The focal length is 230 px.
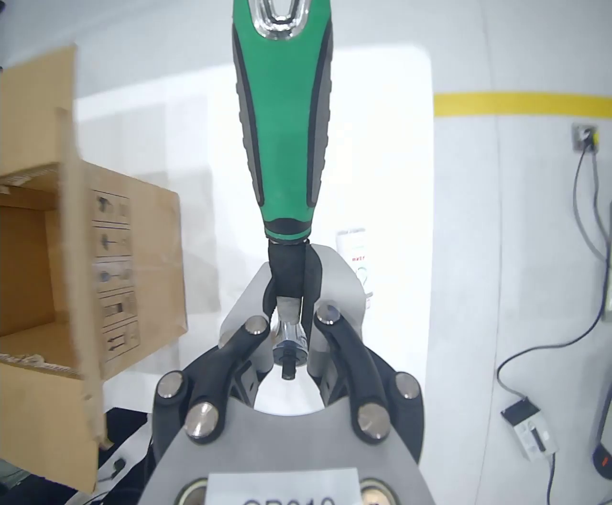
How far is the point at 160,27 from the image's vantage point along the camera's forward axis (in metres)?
1.061

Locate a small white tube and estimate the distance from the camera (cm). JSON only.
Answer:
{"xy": [354, 253], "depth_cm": 31.3}

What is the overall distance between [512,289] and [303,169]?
111.1 cm

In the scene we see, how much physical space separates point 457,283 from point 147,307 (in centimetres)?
97.6

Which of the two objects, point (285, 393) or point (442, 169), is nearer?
point (285, 393)

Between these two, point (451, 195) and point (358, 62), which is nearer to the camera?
point (358, 62)

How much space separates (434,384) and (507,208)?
739mm

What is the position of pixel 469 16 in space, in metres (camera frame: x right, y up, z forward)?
(0.713, 0.986, 0.875)

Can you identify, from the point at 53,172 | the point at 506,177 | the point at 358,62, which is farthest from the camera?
the point at 506,177

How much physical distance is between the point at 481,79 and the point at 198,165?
3.862ft

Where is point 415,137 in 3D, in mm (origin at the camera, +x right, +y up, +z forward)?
(162, 157, 326)

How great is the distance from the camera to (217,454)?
0.053 m

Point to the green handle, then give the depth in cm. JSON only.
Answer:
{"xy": [282, 119], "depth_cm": 6.8}

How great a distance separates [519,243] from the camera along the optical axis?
0.835 meters

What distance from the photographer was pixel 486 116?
0.870 metres

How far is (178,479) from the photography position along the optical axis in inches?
1.95

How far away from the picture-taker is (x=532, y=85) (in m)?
0.849

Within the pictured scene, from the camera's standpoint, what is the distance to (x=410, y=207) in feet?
1.088

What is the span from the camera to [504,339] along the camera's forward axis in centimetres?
84.2
